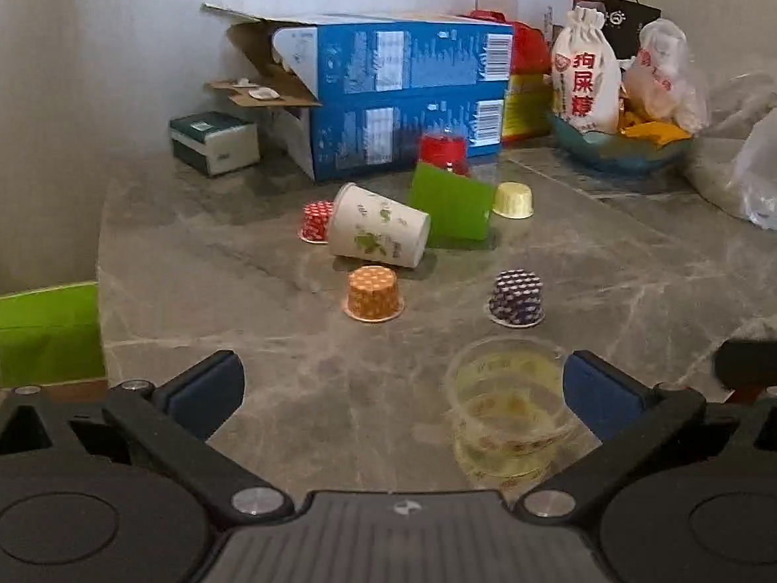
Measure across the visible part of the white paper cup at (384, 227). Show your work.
Actual size ≈ 8.9 cm
Opposite edges: (332, 216), (428, 237)
Apparent size = √((428 − 332)² + (237 − 216)²) = 98 px
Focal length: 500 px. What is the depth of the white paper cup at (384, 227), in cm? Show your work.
Distance = focal length × actual size / apparent size = 500 × 8.9 / 98 = 45.4 cm
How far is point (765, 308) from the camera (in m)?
0.405
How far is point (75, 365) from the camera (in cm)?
41.7
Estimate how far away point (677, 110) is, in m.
0.644
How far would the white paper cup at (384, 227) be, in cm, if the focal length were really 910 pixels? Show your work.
Distance = focal length × actual size / apparent size = 910 × 8.9 / 98 = 82.6 cm
